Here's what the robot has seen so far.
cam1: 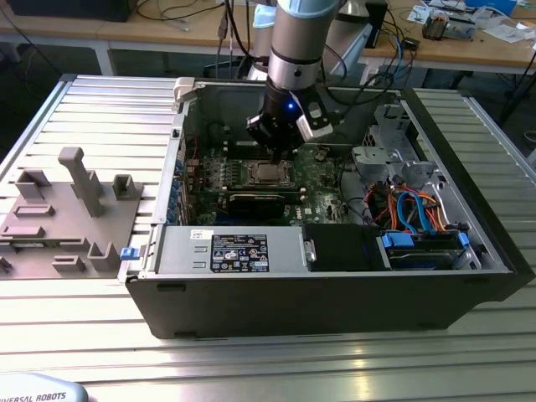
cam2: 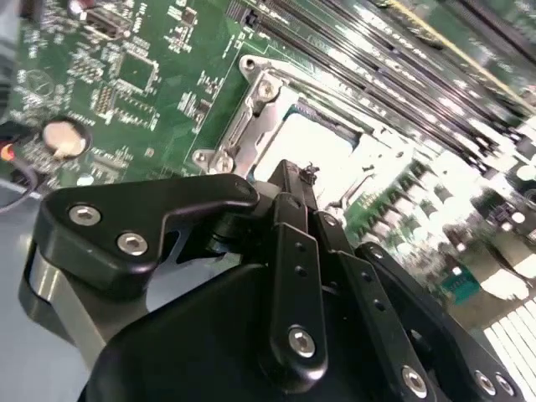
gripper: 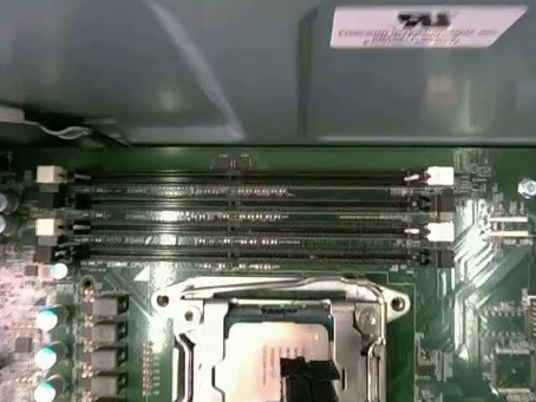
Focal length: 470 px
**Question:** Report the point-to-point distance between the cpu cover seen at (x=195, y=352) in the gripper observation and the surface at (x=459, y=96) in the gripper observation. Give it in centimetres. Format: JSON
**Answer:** {"value_cm": 13.4}

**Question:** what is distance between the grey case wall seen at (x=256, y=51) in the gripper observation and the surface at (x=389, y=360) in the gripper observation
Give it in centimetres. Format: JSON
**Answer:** {"value_cm": 13.9}

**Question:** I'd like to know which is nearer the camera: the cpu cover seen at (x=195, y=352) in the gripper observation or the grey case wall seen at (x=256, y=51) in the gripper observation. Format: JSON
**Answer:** {"value": "grey case wall"}

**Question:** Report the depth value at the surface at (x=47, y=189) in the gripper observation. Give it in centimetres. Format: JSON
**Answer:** {"value_cm": 18.2}

